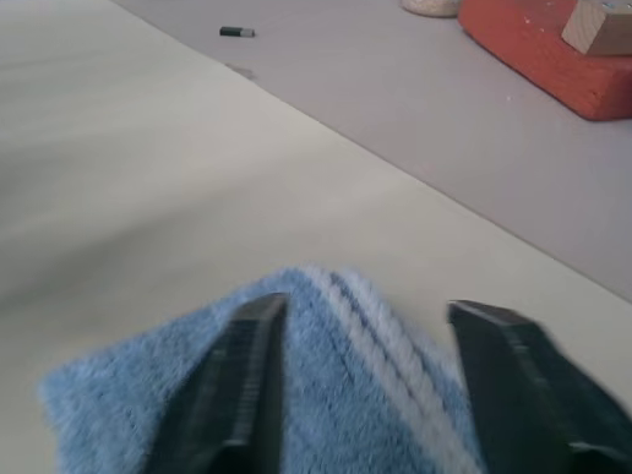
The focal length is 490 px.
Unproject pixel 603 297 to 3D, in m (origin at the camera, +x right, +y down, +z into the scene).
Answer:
(0.145, 0.030, 0.236)

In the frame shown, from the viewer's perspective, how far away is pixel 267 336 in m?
0.076

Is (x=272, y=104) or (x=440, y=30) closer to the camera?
(x=272, y=104)

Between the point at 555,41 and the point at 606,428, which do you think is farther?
the point at 555,41

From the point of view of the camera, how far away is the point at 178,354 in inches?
6.16

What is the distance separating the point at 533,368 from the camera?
0.069 metres

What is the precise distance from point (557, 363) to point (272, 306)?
0.160 ft

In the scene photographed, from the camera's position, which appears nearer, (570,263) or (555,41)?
(570,263)

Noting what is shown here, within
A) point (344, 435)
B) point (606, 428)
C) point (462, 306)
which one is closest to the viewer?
point (606, 428)

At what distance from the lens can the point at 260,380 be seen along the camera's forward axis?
0.219 ft

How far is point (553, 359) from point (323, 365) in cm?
9.5

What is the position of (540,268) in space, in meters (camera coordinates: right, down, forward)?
(0.119, 0.017, 0.251)

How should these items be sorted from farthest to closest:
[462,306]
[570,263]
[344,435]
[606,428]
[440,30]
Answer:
[440,30], [570,263], [344,435], [462,306], [606,428]

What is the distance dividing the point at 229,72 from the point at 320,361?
0.331 meters

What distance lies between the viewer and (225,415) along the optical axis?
61mm

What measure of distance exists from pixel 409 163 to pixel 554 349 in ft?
0.865

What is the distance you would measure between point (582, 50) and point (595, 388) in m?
0.387

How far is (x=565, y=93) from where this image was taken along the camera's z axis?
1.295 ft

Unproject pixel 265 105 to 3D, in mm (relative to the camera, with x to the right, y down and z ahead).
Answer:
(-39, -101, 379)

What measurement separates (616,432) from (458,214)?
0.753 ft

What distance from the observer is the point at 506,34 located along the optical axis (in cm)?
44.1

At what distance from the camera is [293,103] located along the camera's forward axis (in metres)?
0.384

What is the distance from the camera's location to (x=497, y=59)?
19.22 inches
